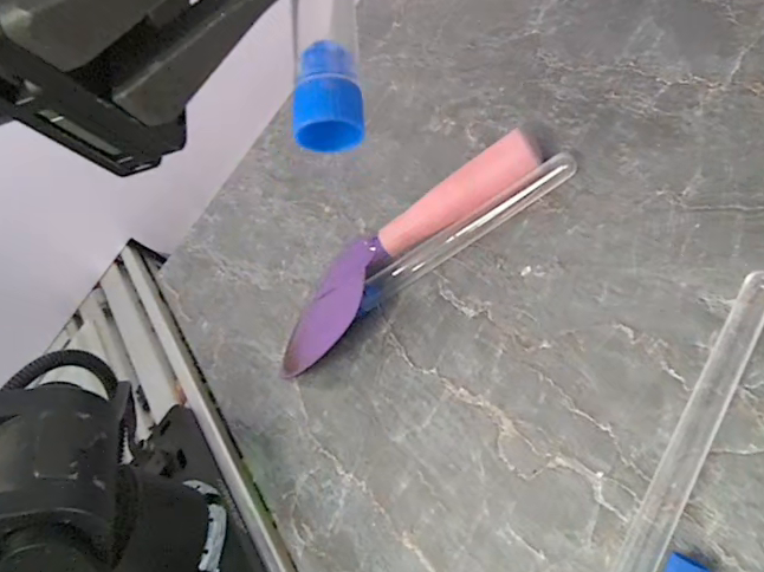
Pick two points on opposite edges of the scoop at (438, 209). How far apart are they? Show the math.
True size ≈ 18.8 cm
Endpoints: (288, 341), (525, 134)
Apparent size = √((525 - 288)² + (341 - 134)²) = 315 px
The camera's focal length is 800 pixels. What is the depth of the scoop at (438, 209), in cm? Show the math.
Depth = focal length × true size / apparent size = 800 × 18.8 / 315 = 47.7 cm
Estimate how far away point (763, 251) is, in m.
0.347
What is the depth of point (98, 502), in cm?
37.7
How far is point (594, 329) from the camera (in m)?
0.380
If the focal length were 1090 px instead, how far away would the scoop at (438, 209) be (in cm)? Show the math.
Depth = focal length × true size / apparent size = 1090 × 18.8 / 315 = 65.1 cm
